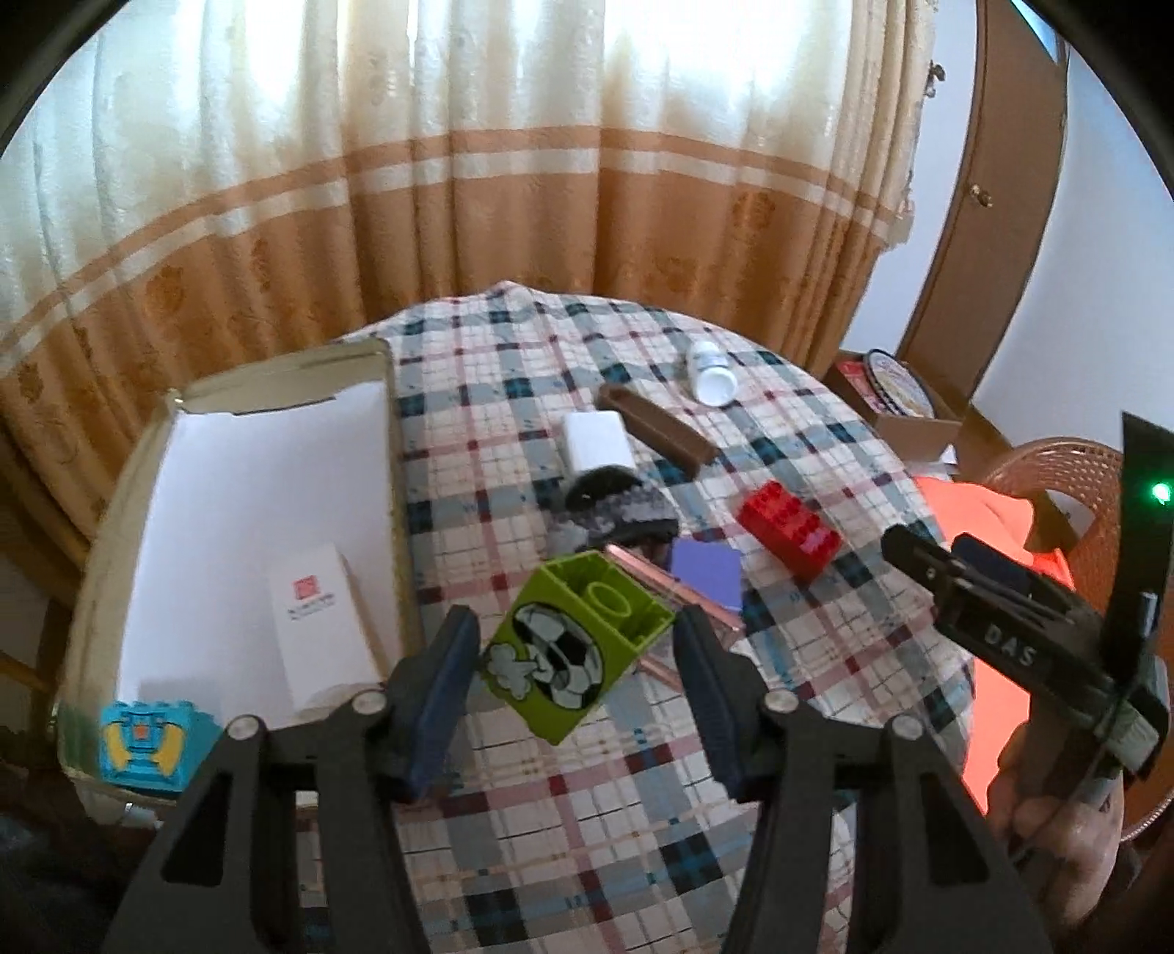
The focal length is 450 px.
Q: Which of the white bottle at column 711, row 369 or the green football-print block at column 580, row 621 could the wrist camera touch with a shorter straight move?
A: The green football-print block
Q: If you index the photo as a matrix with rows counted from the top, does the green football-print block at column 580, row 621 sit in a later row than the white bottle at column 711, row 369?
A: Yes
